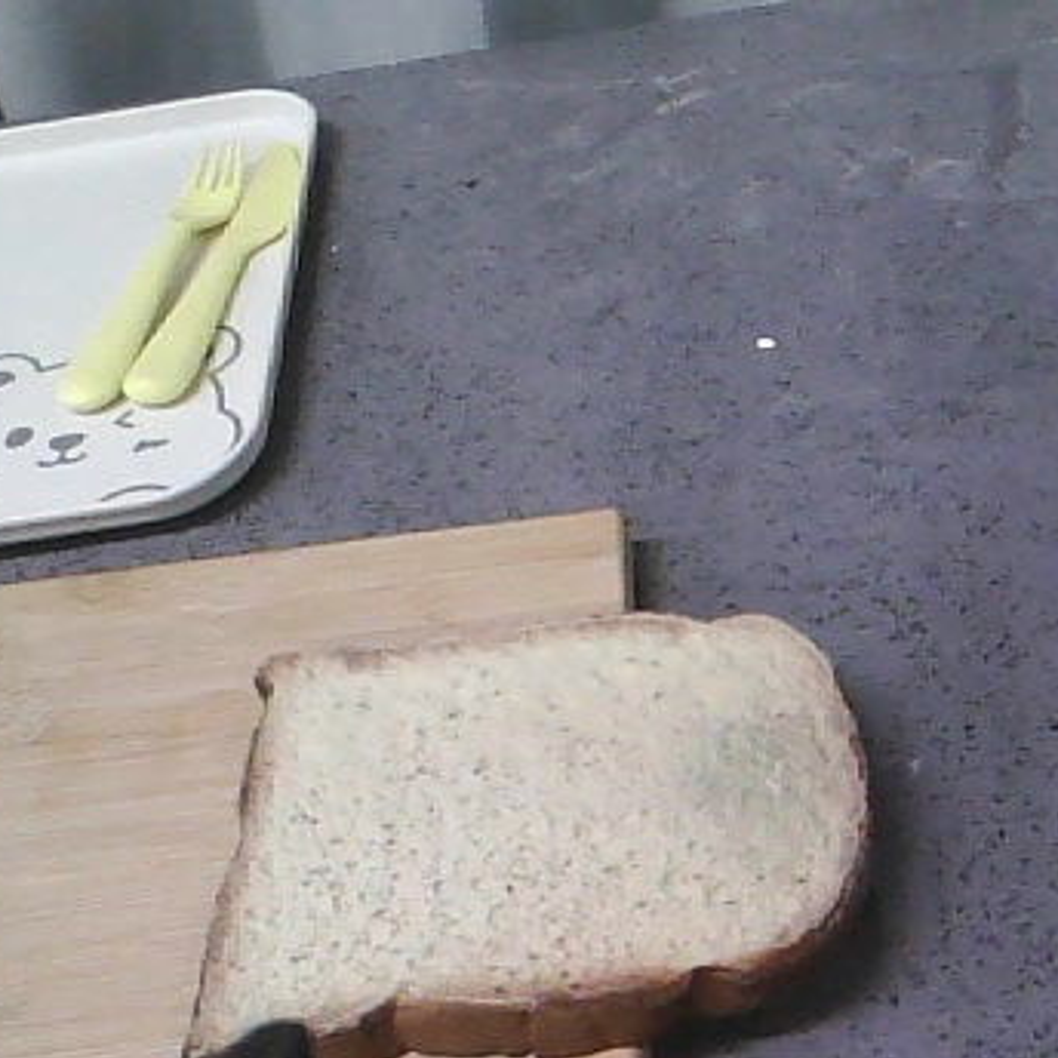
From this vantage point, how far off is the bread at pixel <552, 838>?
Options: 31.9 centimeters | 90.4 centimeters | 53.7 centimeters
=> 31.9 centimeters
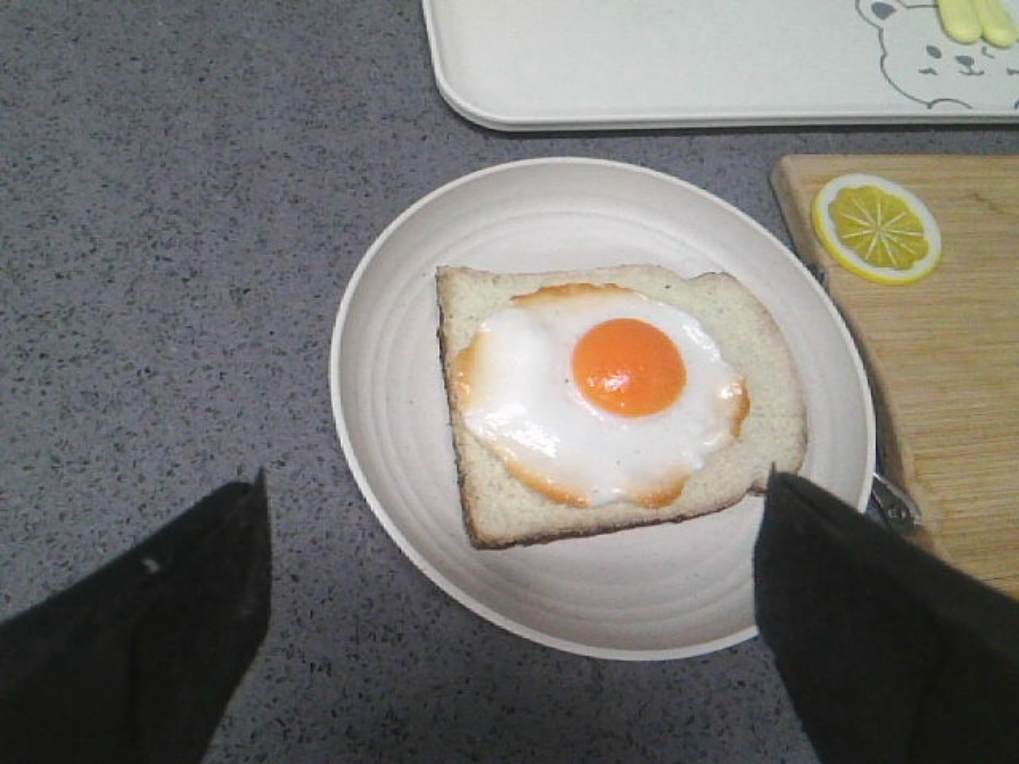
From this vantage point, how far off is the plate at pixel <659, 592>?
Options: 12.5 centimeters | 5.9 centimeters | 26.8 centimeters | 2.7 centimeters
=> 26.8 centimeters
